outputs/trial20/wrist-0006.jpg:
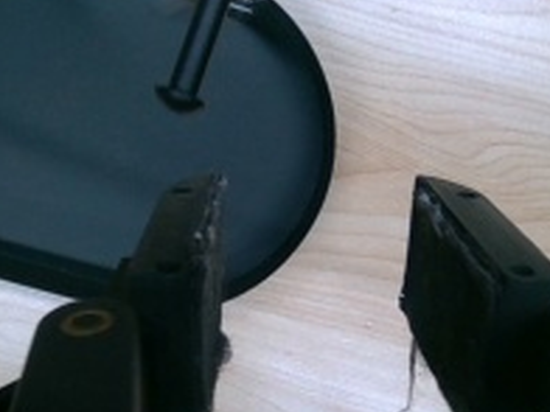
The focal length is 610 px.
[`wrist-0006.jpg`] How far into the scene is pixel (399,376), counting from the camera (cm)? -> 30.8
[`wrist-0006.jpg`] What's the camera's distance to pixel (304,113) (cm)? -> 28.6
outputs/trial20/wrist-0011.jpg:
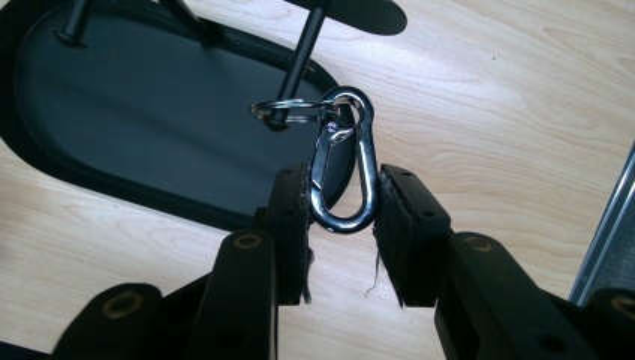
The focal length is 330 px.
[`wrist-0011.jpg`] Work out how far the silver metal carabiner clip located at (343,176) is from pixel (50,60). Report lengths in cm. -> 27.0
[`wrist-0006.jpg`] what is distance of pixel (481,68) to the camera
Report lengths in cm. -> 29.4
